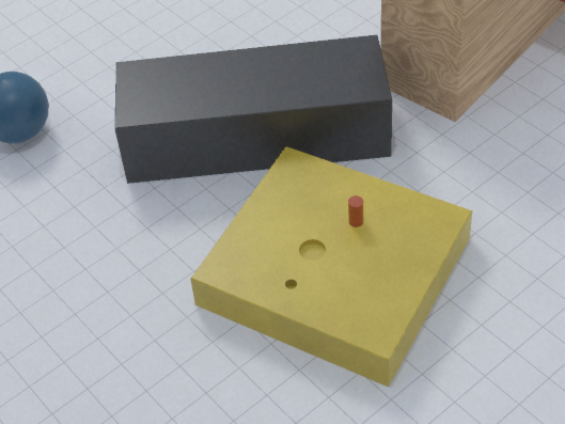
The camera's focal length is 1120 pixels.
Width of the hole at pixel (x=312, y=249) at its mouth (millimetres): 13 mm
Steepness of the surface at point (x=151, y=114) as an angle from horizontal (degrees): 0 deg
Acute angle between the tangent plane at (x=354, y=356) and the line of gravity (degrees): 0 deg
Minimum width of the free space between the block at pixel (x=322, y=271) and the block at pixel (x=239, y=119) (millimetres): 5 mm
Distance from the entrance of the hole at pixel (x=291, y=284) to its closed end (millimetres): 5 mm
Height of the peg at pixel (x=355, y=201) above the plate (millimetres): 15 mm
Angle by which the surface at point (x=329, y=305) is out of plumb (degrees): 90 deg
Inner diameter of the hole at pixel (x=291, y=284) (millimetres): 6 mm
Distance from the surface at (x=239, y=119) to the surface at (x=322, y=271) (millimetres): 95 mm
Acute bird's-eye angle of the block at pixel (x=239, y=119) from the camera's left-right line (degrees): 5 deg
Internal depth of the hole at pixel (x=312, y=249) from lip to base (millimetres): 3 mm
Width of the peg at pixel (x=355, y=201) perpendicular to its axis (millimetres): 7 mm
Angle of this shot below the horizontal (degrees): 49 deg
